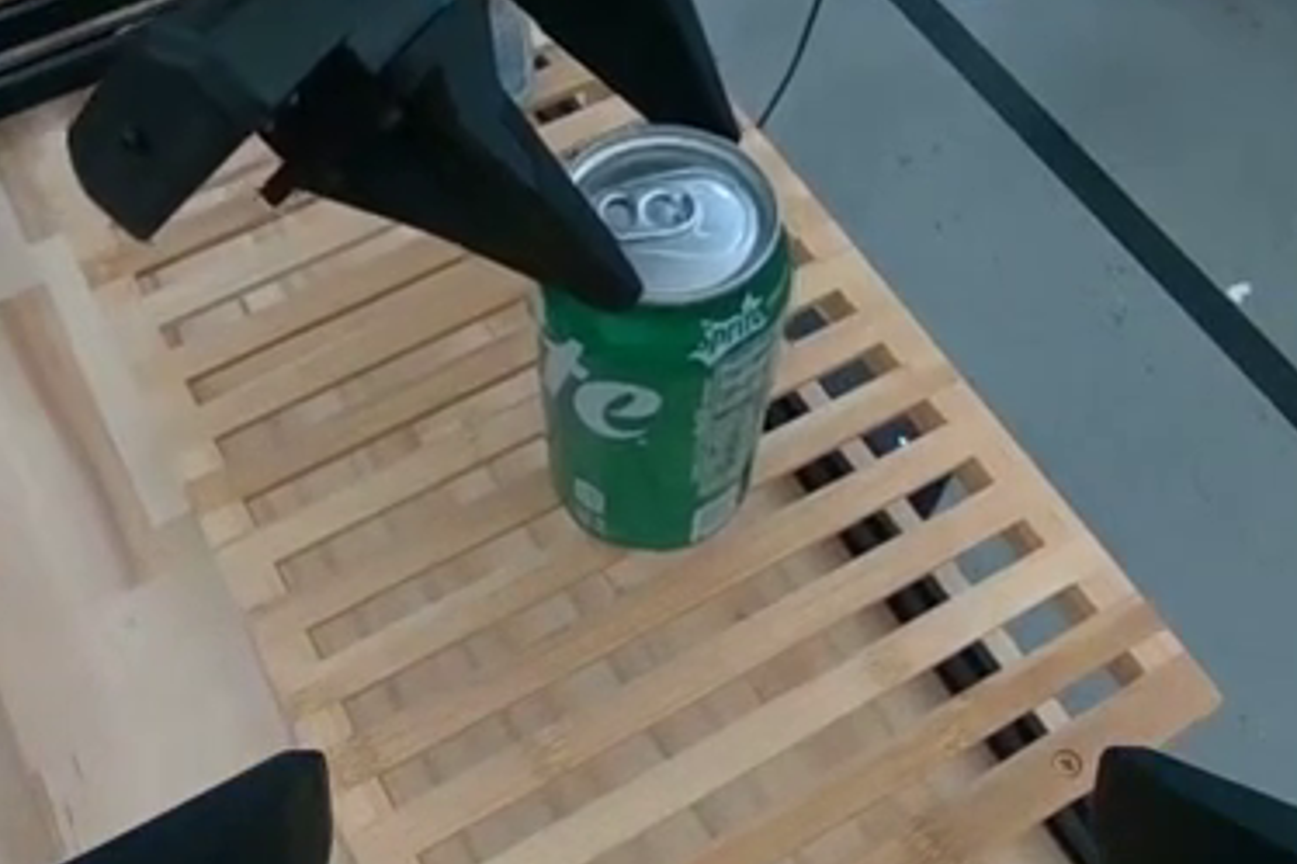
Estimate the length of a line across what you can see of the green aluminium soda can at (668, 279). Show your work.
True size ≈ 11.4 cm
Edge pixels: (616, 543), (698, 132)
Apparent size = √((698 - 616)² + (543 - 132)²) = 419 px
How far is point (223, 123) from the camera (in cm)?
17.5
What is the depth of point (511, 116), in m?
0.221
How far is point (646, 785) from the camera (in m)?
0.338
